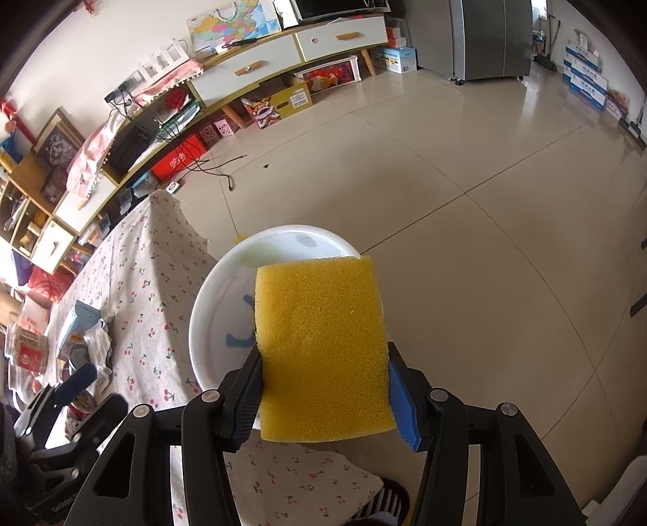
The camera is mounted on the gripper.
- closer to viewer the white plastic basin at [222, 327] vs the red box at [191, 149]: the white plastic basin
